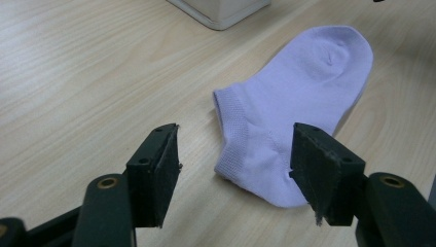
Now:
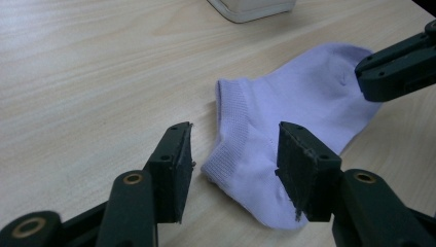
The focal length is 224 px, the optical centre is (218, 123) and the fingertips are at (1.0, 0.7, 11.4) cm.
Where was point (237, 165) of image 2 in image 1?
[243, 160]
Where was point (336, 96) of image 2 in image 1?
[325, 77]
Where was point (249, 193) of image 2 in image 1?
[259, 183]
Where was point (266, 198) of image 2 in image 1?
[275, 183]
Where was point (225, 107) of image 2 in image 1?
[224, 113]
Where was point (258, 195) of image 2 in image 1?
[267, 182]
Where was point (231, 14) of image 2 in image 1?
[215, 24]
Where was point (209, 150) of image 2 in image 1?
[218, 153]
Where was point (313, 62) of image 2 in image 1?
[297, 50]
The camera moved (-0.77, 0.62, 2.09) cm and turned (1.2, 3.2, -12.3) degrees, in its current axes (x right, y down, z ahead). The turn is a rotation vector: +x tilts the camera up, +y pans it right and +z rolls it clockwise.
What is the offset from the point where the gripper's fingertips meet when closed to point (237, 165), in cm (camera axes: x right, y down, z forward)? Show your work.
Same point in image 1: (243, 160)
Lens distortion: small
Without the rotation = (243, 160) rotated by (-1.2, -3.2, 12.3) degrees = (222, 168)
Disparity in x = 222 − 237 = -15 px
Pixels from centre = 222 − 218 = 4 px
Depth = (focal length × move right − pixels from centre × move ahead) / disparity = (224 × (-0.77) − 4 × 2.09) / (-15) = (-172.48 − 8.36) / (-15) = -180.84 / (-15) = 12.1 cm
Right of the camera = (x − centre x) × depth / focal length = (237 − 218) × 12.1 / 224 = 1.0 cm
Down from the camera = (y − centre y) × depth / focal length = (165 − 123) × 12.1 / 224 = 2.3 cm
Offset = (right, down, depth) − fingertips = (1.0, 2.3, 12.1) − (1.0, 0.7, 11.4) = (0.0, 1.6, 0.7) cm
Between the fingers? maybe
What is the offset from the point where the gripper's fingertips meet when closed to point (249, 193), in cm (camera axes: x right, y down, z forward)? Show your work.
Same point in image 1: (259, 183)
Lens distortion: small
Without the rotation = (259, 183) rotated by (-1.2, -3.2, 12.3) degrees = (232, 194)
Disparity in x = 232 − 249 = -17 px
Pixels from centre = 232 − 218 = 14 px
Depth = (focal length × move right − pixels from centre × move ahead) / disparity = (224 × (-0.77) − 14 × 2.09) / (-17) = (-172.48 − 29.26) / (-17) = -201.74 / (-17) = 11.9 cm
Right of the camera = (x − centre x) × depth / focal length = (249 − 218) × 11.9 / 224 = 1.6 cm
Down from the camera = (y − centre y) × depth / focal length = (193 − 123) × 11.9 / 224 = 3.7 cm
Offset = (right, down, depth) − fingertips = (1.6, 3.7, 11.9) − (1.0, 0.7, 11.4) = (0.6, 3.0, 0.5) cm
Between the fingers? no
